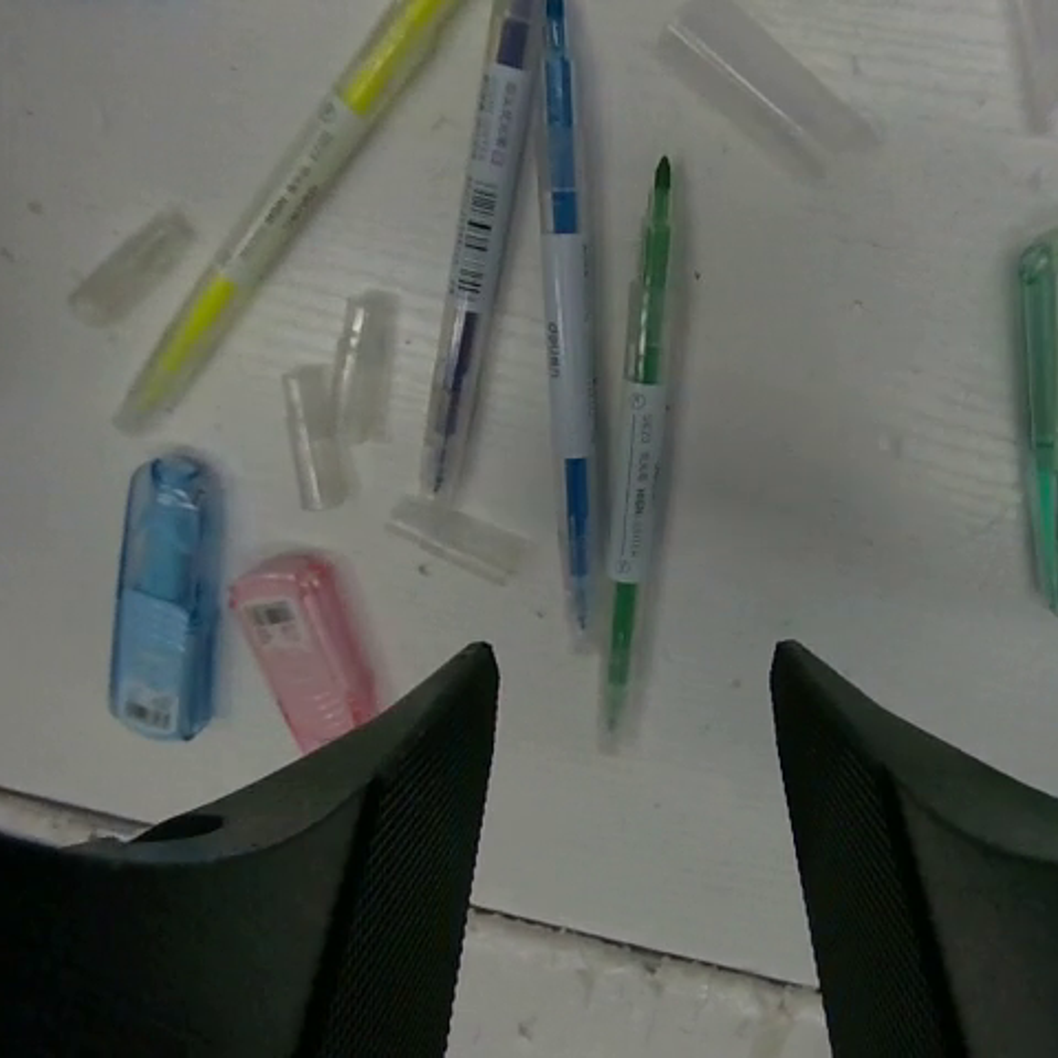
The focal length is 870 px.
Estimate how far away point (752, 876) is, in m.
0.25
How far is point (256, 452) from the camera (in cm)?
21.7
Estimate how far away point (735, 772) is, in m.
0.23
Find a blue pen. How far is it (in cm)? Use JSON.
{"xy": [560, 133], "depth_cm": 17.3}
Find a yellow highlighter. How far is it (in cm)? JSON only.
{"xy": [402, 38], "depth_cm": 16.9}
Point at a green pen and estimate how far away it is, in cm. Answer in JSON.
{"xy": [642, 402], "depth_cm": 19.6}
